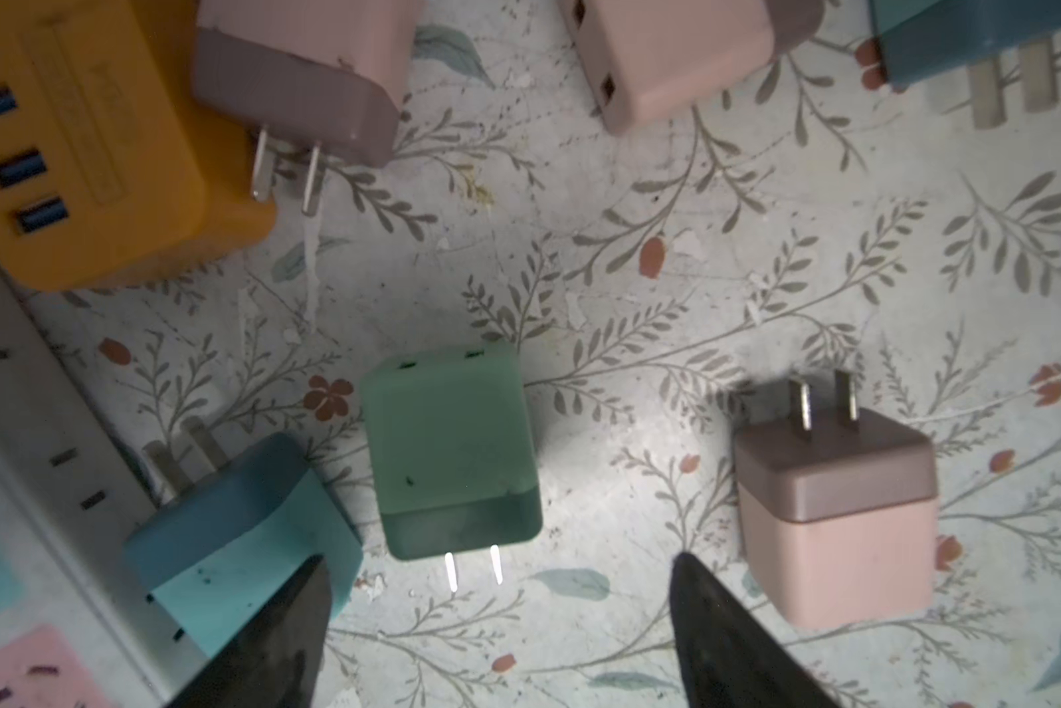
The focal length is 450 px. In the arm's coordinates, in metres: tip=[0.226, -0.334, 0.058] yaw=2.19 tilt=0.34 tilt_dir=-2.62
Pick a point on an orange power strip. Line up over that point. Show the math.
Orange power strip: at (68, 133)
Going straight down, the gripper lands at: (495, 528)
Error right in the picture: about -0.089 m
Error up in the picture: about 0.088 m
Picture right, in the arm's axes = (cos(yaw), sin(yaw)) = (cos(2.19), sin(2.19)) = (-0.580, 0.814)
Picture up, in the arm's axes = (-sin(yaw), cos(yaw)) = (-0.814, -0.580)
Move = error right * picture right + error up * picture up = -0.089 * (-0.580, 0.814) + 0.088 * (-0.814, -0.580) = (-0.020, -0.123) m
Target = tip + move = (0.226, -0.334) + (-0.020, -0.123) = (0.206, -0.457) m
Distance to move = sqrt((-0.020)^2 + (-0.123)^2) = 0.125 m
Lined up to begin with (within 0.02 m)? 0.125 >= 0.02, so no
